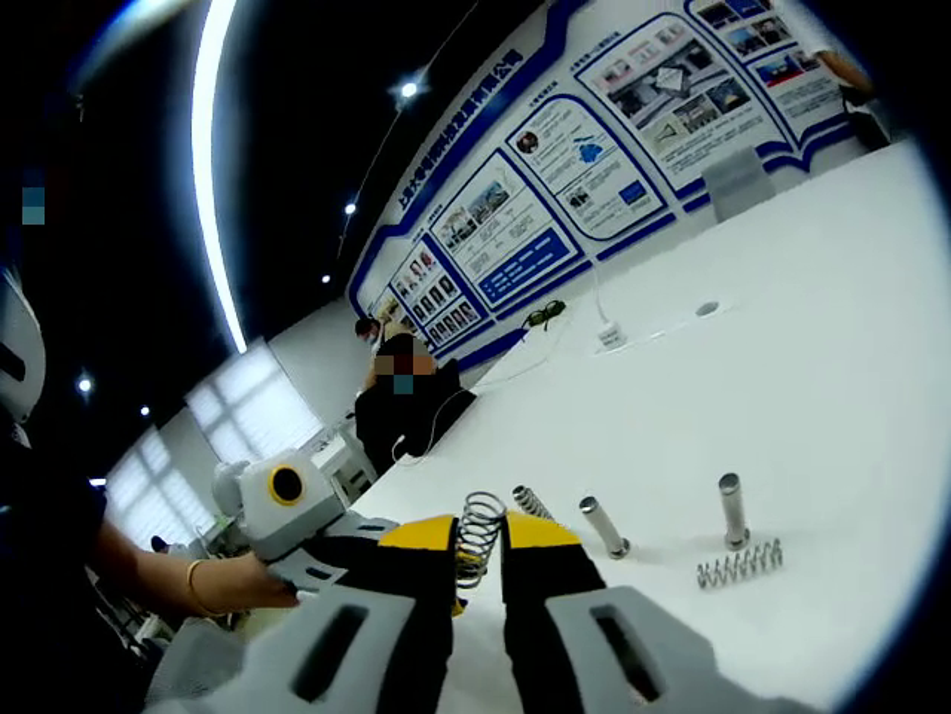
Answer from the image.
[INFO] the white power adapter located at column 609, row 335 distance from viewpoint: 19 in.
